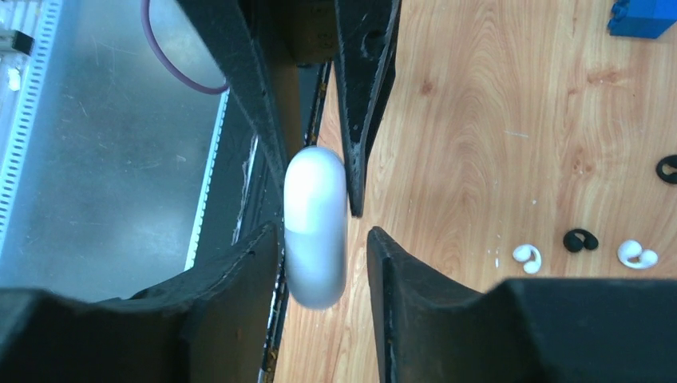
the black earbud forward offset from fingertips along the gripper's pointing direction: 8 centimeters
lens-to-case distance: 13 centimeters
the black earbud sideways correction: right by 23 centimeters
